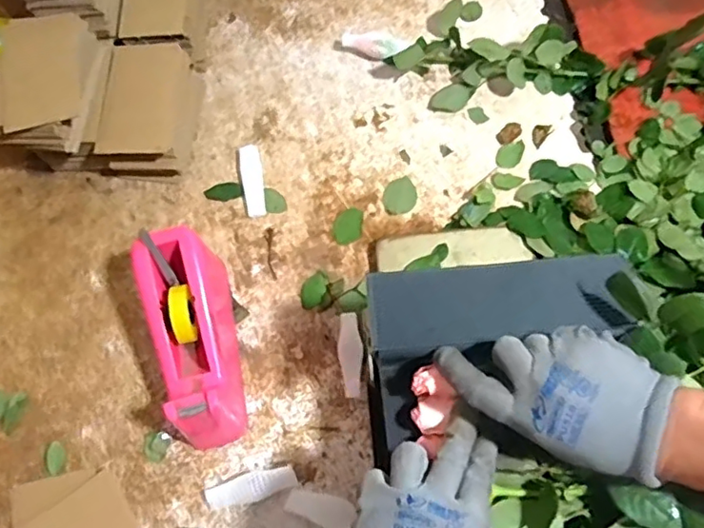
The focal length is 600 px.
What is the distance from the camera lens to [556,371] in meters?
0.403

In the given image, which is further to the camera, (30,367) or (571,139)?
(571,139)

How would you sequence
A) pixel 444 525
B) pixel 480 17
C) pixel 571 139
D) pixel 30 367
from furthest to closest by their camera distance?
pixel 480 17, pixel 571 139, pixel 30 367, pixel 444 525

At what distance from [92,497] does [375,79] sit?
0.576 metres

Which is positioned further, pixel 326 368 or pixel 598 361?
pixel 326 368

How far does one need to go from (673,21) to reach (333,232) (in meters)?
0.540

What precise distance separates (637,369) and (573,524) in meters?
0.137

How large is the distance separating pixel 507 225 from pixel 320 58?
0.334 meters

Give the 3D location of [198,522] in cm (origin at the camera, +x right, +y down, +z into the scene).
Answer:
(-14.8, 24.8, 58.5)

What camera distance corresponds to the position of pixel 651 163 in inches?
28.03

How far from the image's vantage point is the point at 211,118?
0.746 m

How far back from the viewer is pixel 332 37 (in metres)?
0.791

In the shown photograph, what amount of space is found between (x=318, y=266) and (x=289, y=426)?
6.87 inches

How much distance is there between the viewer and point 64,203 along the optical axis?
0.704 meters

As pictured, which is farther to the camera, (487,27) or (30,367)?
(487,27)

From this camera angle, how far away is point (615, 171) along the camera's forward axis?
71.8cm

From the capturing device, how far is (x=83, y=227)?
0.696 m

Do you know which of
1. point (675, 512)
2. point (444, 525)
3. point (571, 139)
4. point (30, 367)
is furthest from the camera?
point (571, 139)

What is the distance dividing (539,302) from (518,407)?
0.335 ft

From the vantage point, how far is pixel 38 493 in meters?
0.584

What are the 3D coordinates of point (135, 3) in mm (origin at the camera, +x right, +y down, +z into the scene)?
(-266, -321, 710)

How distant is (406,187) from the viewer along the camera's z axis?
71.4 centimetres

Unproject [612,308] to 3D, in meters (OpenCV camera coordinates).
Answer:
(0.201, 0.034, 0.473)
